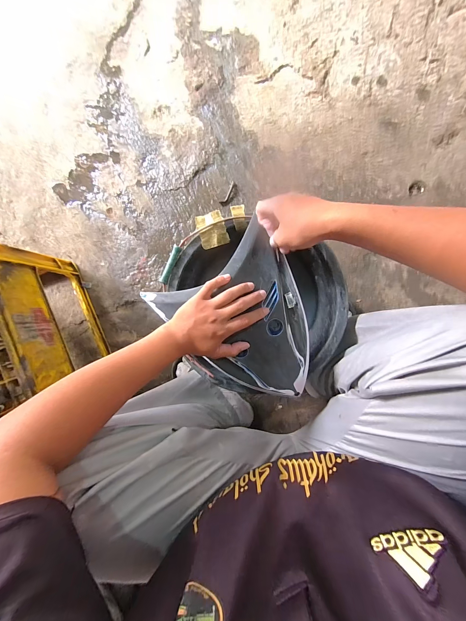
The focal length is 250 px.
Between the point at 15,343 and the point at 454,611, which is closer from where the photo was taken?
the point at 454,611

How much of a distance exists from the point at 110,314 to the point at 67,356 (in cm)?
18.6

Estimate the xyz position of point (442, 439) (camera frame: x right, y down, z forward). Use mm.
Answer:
(214, 132, 244)

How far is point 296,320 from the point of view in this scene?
429 millimetres

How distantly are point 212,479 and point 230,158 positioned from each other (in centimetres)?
76.5

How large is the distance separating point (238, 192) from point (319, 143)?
0.247 m

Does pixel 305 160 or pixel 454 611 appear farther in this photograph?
pixel 305 160

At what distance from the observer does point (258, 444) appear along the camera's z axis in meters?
0.459

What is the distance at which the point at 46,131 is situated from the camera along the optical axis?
77.1 centimetres

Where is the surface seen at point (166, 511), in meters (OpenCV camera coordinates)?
(-0.084, 0.260, 0.311)

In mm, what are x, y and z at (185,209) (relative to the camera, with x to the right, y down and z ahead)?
(-135, -290, 722)

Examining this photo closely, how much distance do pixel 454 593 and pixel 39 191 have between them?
3.660 feet

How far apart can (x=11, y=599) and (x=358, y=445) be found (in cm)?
36.9

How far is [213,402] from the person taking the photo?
0.571 meters

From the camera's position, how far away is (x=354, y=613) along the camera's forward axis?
16.7cm

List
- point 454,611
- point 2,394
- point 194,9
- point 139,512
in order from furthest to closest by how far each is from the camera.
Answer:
1. point 194,9
2. point 2,394
3. point 139,512
4. point 454,611

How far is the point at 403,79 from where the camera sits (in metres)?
0.640

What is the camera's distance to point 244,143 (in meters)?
0.700

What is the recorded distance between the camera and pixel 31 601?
6.44 inches

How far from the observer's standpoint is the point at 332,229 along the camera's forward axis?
29.7cm

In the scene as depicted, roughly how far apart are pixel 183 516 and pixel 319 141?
0.863 meters

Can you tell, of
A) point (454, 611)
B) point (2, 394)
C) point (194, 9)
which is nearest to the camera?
point (454, 611)
